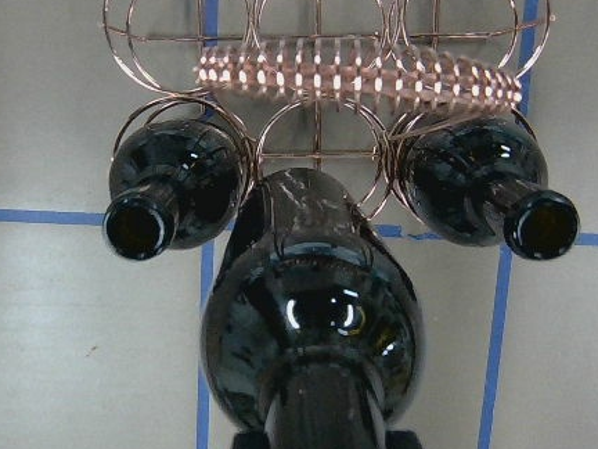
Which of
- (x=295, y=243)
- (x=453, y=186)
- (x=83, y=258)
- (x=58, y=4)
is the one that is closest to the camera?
(x=295, y=243)

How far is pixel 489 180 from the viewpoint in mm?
307

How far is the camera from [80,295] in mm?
514

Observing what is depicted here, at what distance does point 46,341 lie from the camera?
0.521 meters

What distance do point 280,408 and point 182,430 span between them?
16.47 inches

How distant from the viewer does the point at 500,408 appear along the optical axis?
0.533 m

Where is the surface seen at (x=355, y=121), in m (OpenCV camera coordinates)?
(0.043, -0.079, 0.491)

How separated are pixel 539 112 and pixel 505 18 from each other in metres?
0.075

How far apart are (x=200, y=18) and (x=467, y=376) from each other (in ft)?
1.159

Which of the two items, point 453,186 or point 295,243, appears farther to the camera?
point 453,186

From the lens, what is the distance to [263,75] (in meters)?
0.418

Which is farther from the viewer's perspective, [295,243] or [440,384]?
[440,384]

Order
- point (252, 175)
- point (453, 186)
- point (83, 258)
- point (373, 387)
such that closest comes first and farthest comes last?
point (373, 387) → point (453, 186) → point (252, 175) → point (83, 258)

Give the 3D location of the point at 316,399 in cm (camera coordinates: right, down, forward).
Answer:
(0.4, 4.0, 14.6)

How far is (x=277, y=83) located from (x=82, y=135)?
0.172 m

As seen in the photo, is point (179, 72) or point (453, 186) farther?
point (179, 72)

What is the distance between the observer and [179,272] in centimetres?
51.1

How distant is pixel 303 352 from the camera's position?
166 millimetres

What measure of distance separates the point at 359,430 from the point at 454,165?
21.9cm

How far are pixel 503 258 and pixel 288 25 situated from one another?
0.246m

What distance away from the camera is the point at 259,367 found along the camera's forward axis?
0.175 metres

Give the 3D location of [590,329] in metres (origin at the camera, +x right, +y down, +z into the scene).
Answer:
(0.235, 0.084, 0.522)

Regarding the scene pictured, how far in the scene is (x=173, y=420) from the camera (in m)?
0.534
